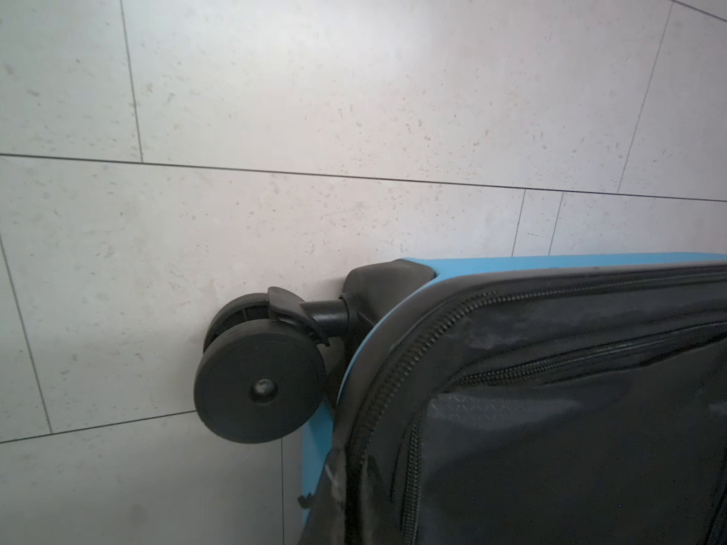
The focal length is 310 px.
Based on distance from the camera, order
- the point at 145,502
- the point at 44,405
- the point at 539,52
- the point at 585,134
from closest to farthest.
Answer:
the point at 44,405, the point at 145,502, the point at 539,52, the point at 585,134

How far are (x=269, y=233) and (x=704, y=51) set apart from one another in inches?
15.94

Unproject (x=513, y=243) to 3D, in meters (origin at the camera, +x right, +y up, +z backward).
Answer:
(0.122, 0.021, -0.258)

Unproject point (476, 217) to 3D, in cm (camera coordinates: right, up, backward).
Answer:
(8.5, 3.9, -24.1)

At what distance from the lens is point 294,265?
0.20m

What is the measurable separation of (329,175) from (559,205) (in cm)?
20.1

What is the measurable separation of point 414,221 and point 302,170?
85mm

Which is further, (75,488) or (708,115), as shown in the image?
(708,115)

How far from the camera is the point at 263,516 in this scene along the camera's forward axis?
0.22m

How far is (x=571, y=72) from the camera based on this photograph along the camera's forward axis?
24.8 centimetres

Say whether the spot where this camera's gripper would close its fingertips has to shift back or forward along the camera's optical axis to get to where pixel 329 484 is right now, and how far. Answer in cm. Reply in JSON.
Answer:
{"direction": "back", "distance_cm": 1.9}

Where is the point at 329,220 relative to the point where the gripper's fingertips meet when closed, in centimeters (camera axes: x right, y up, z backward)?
(-1.7, 8.5, -10.7)

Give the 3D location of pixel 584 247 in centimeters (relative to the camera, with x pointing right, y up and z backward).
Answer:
(19.7, 2.1, -28.7)

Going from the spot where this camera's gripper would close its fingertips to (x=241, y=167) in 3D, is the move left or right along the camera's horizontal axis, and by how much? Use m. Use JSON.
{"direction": "left", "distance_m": 0.065}

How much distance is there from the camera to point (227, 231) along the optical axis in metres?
0.18

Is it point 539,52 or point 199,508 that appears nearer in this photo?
point 199,508

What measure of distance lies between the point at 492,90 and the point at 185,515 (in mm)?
350

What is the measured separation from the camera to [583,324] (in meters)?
0.11

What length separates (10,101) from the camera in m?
0.14

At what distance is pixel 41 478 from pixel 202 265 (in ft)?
0.49

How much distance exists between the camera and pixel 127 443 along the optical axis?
0.582 feet

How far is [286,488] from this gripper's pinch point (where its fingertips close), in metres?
0.17

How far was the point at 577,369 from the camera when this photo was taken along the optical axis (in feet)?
0.40

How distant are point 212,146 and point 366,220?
0.10m

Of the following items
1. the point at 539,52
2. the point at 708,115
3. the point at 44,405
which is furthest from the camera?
the point at 708,115

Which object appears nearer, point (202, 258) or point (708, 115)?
point (202, 258)

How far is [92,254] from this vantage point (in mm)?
155
